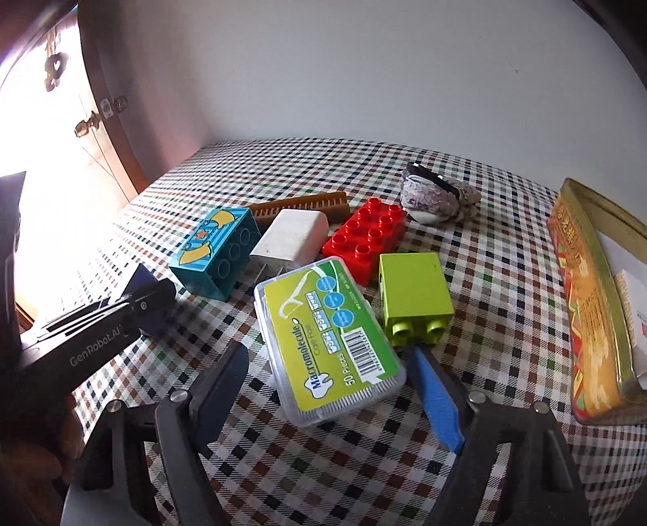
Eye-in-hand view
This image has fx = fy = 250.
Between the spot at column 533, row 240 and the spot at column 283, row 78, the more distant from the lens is the spot at column 283, row 78.
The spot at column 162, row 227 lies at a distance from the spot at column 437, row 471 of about 32.1 cm.
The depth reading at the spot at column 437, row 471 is 7.1 cm.
